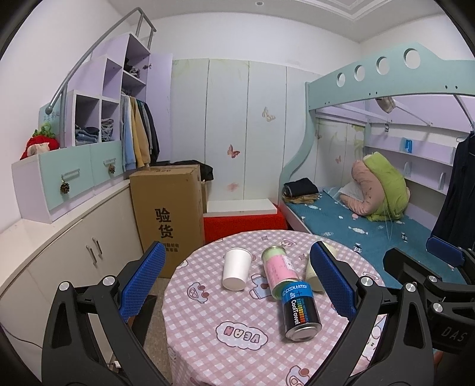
width of the white paper cup at pixel x=238, y=259 in scene ... 5.8 centimetres
the blue mattress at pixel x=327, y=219 depth estimate ... 135.1 centimetres
the white paper cup at pixel x=238, y=259 distance from viewpoint ... 40.8 centimetres
dist the white paper cup at pixel x=238, y=259 to the blue mattress at pixel x=327, y=219 ... 119.4 centimetres
the tall cardboard box at pixel x=167, y=200 distance from viewpoint ... 108.6 centimetres
